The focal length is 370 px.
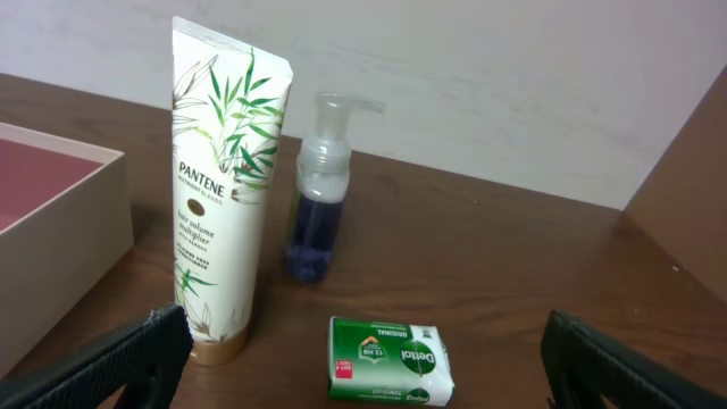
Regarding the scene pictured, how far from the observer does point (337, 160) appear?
0.970ft

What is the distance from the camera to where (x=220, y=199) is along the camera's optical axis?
0.189m

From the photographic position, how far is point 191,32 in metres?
0.173

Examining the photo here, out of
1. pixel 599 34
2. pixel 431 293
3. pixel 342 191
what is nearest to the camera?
pixel 342 191

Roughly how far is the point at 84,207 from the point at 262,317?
5.90 inches

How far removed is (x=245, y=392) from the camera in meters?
0.244

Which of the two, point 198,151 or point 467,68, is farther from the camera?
point 467,68

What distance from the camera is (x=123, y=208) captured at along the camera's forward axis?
0.300 metres

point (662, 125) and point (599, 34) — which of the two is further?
point (662, 125)

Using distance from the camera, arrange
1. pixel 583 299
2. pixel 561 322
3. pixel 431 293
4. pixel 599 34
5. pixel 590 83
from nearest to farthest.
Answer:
1. pixel 561 322
2. pixel 431 293
3. pixel 583 299
4. pixel 599 34
5. pixel 590 83

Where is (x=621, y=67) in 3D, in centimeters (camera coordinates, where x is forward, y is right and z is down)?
(54.8, 39.3, -20.3)

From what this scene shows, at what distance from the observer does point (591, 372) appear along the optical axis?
0.242 ft

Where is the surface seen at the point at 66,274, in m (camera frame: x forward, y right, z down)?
(0.250, -0.201, 0.049)

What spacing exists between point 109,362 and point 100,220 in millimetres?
248

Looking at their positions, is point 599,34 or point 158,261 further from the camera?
point 599,34

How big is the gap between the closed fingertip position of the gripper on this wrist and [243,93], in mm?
122

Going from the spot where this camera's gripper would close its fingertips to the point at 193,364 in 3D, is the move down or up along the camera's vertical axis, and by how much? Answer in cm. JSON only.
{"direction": "down", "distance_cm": 7.6}

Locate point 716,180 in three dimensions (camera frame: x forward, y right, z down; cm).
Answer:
(53.5, 52.1, -3.3)

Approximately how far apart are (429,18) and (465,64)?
0.084m

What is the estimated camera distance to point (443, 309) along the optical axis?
35.3cm

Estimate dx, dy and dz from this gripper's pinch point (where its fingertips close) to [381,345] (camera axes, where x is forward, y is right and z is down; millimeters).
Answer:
(172, 15, 69)

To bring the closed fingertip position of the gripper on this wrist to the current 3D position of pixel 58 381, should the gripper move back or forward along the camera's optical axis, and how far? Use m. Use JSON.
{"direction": "back", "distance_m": 0.031}

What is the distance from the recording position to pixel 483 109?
58.2cm

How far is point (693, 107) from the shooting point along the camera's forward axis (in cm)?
57.9

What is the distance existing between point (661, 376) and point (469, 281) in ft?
1.151

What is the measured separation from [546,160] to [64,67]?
78.0cm

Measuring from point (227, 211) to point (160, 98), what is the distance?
1.583ft
